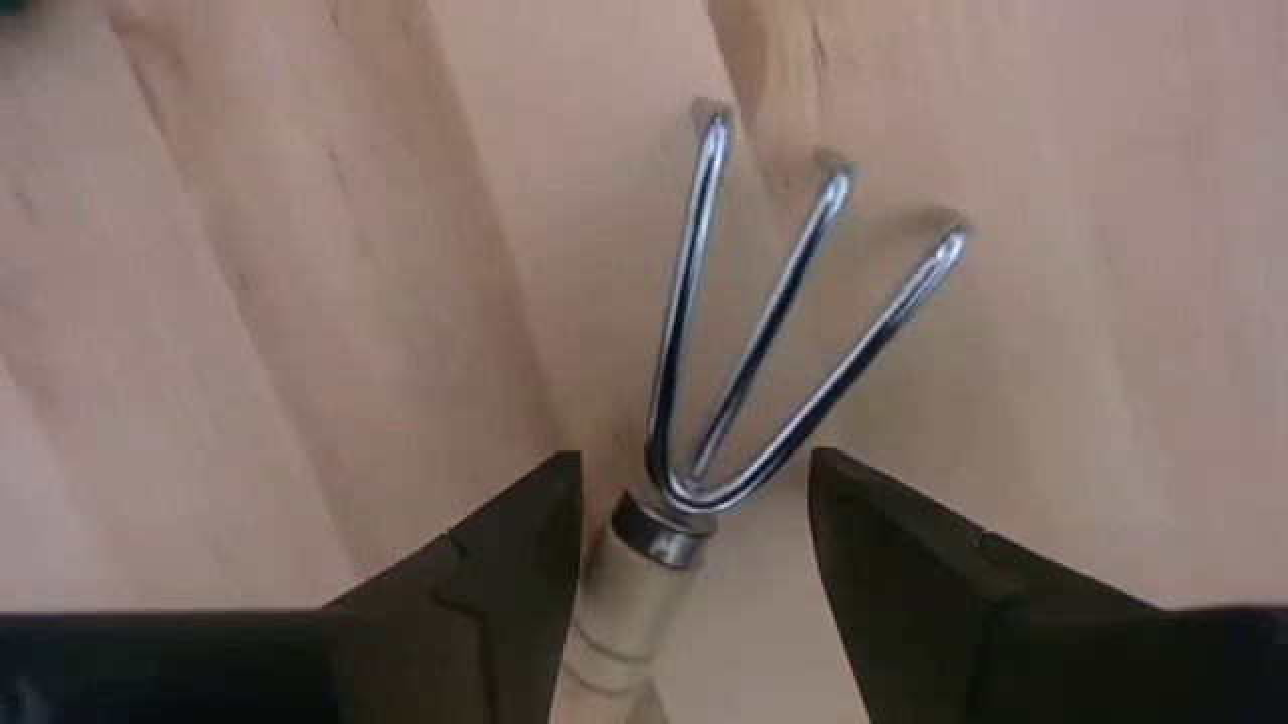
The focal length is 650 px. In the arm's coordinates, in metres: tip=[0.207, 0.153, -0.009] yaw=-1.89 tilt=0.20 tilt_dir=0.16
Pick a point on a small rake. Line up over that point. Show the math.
Small rake: pixel (767, 332)
Where the gripper would land: (702, 474)
Offset right in the picture: about 0.010 m
Offset up in the picture: about 0.023 m
Picture right, in the arm's axes = (cos(yaw), sin(yaw)) = (cos(-1.89), sin(-1.89)) = (-0.314, -0.949)
Picture up, in the arm's axes = (-sin(yaw), cos(yaw)) = (0.949, -0.314)
Move = offset right * picture right + offset up * picture up = 0.010 * (-0.314, -0.949) + 0.023 * (0.949, -0.314) = (0.019, -0.017) m
New position = tip + move = (0.207, 0.153) + (0.019, -0.017) = (0.226, 0.136) m
Length of the move = sqrt(0.019^2 + (-0.017)^2) = 0.025 m
Lined up before moving (within 0.02 m)? 0.025 >= 0.02, so no
